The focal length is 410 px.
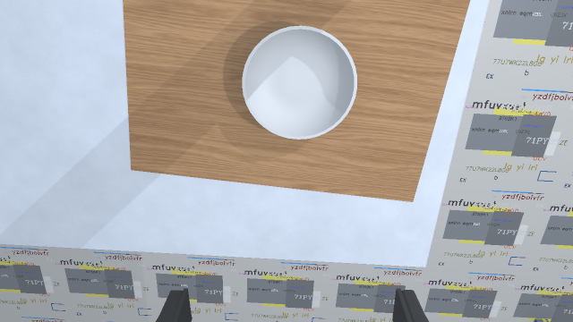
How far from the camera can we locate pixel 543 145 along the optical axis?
1204mm

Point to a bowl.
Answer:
(299,82)

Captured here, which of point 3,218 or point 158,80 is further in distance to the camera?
point 3,218

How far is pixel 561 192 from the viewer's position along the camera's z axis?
1.268 m

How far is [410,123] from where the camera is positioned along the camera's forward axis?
436mm

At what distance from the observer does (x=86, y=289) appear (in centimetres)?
147.7

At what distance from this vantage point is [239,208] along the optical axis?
48.6 centimetres

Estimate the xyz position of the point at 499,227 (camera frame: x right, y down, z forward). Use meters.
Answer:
(0.683, 0.214, 1.326)

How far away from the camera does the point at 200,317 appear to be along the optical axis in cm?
151.9

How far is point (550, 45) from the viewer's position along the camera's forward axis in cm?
108.6

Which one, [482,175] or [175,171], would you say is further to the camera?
[482,175]

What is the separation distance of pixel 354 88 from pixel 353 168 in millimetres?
101

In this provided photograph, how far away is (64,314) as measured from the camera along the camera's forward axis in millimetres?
1530

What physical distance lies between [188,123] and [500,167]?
3.581 feet

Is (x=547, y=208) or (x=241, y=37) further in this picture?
(x=547, y=208)

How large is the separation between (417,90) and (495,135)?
906 millimetres

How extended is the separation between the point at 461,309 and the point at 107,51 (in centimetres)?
147.5

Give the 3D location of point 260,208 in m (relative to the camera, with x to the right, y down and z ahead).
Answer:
(-0.030, 0.056, 0.486)
